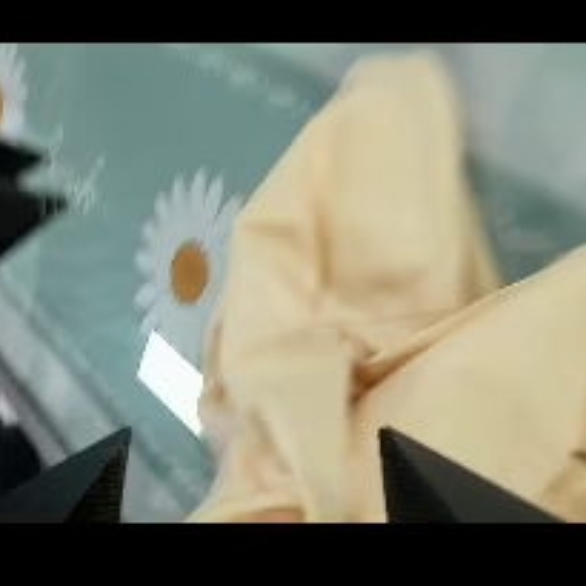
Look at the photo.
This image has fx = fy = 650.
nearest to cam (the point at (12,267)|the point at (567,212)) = point at (567,212)
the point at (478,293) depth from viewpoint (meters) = 0.29
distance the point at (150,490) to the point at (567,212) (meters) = 0.34
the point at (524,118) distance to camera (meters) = 0.29
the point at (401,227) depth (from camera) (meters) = 0.29
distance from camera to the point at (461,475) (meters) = 0.16
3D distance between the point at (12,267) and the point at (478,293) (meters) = 0.47
